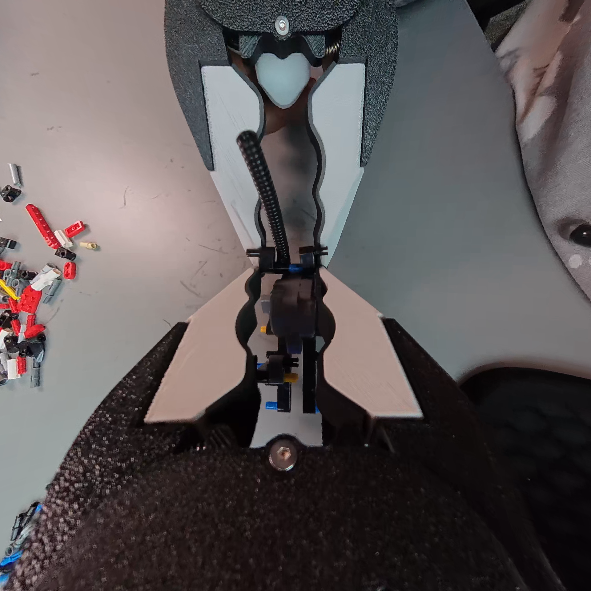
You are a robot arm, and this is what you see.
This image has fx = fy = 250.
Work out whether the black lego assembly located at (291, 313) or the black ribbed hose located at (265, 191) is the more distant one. the black lego assembly
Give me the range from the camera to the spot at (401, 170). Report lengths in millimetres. 188 mm
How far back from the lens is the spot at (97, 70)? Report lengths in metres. 0.248 m
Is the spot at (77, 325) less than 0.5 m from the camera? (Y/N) Y
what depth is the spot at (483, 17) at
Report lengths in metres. 0.271 m
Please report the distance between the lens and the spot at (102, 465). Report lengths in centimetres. 5.3 cm
